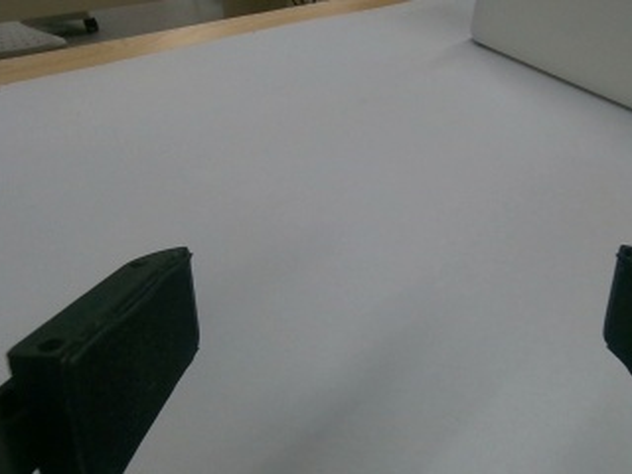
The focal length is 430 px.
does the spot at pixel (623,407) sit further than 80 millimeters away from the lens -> Yes.
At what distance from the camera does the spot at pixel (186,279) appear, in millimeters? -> 90 millimeters.
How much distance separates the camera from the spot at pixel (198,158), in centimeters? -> 27 centimeters.
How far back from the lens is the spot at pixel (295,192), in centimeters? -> 25 centimeters.
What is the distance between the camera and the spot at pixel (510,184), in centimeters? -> 26 centimeters.
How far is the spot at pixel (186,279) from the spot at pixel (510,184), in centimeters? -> 23 centimeters.
